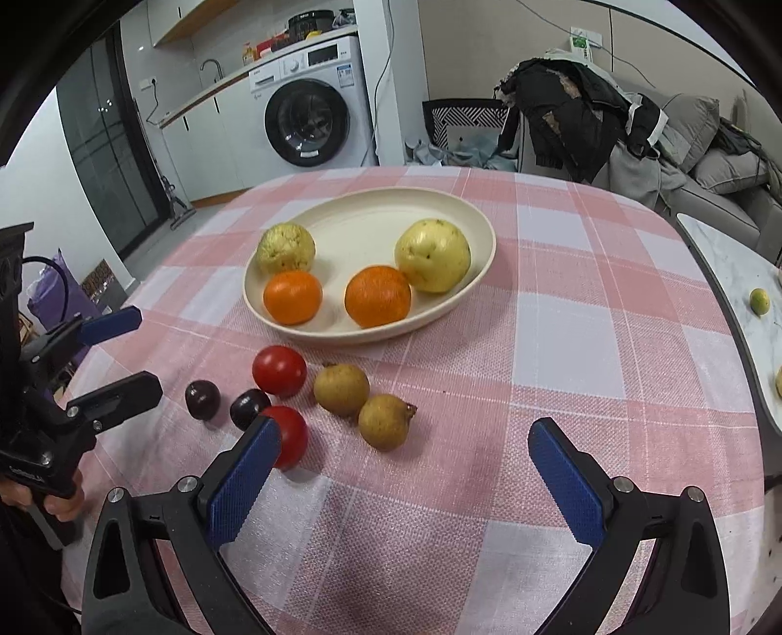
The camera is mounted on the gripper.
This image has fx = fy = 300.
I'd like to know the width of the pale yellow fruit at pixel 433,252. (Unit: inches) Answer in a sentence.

A grasp on the pale yellow fruit at pixel 433,252 requires a jaw opening of about 1.7 inches.

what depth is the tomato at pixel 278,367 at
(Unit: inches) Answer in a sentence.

The photo places the tomato at pixel 278,367 at a depth of 5.7 inches.

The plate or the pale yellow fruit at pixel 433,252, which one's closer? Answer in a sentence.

Depth-wise, of the pale yellow fruit at pixel 433,252 and the plate, the nearer is the pale yellow fruit.

